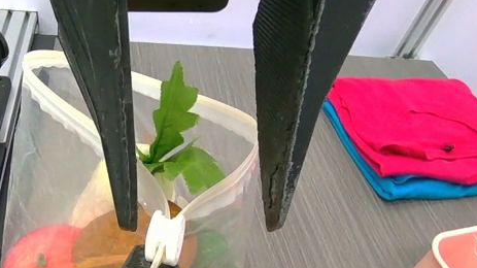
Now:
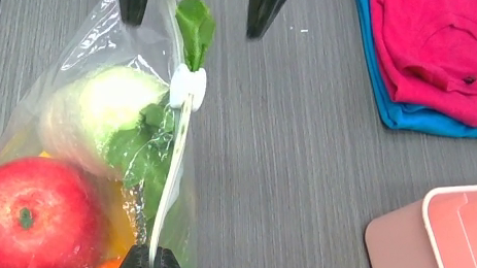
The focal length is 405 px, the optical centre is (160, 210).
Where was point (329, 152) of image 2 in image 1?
[336, 230]
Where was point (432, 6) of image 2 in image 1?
[389, 101]
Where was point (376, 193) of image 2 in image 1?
[396, 258]
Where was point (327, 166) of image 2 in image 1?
[338, 242]
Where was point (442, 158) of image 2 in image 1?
[452, 217]
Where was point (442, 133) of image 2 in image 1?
[441, 195]
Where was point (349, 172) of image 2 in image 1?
[362, 244]
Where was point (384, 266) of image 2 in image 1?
out of view
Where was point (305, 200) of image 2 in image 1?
out of view
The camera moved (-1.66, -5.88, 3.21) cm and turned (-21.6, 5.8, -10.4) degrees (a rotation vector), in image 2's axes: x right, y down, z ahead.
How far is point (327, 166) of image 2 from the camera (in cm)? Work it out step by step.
Same point in image 1: (338, 242)
Lens distortion: small
Corrected for the turn = (338, 242) rotated by (21.6, -5.8, 10.4) degrees = (300, 117)
Shift in y = 117 - 166 = -49 px
Pixels from centre = 117 - 210 = -93 px
Depth = (focal length * move down - pixels from centre * move ahead) / shift = (405 * (-5.88) - (-93) * 3.21) / (-49) = (-2381.4 - (-298.53)) / (-49) = -2082.87 / (-49) = 42.5 cm
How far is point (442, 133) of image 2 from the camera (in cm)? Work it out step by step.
Same point in image 1: (441, 195)
Lens distortion: too large to triangulate
Estimated depth: about 47.9 cm
